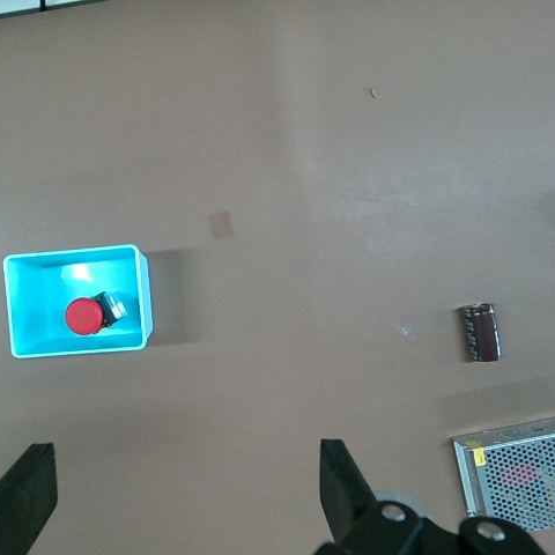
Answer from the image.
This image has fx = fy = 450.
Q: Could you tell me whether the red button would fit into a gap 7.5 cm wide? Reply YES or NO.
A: YES
